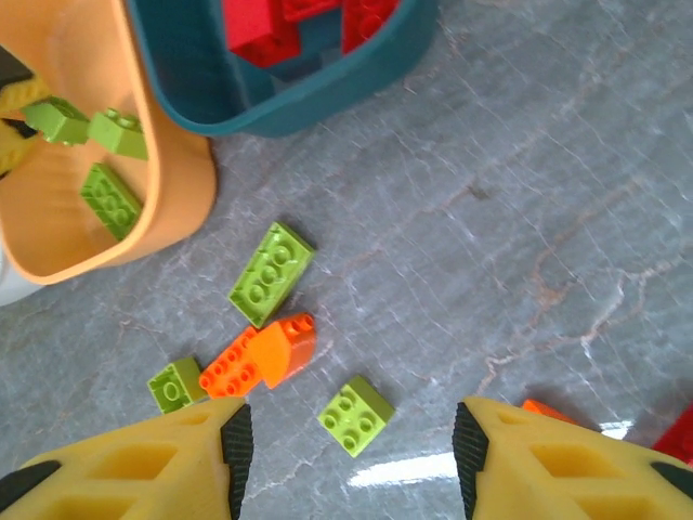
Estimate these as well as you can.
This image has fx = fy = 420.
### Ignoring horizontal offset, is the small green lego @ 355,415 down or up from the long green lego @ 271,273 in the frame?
Down

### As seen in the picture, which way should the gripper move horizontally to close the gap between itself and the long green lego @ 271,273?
Left

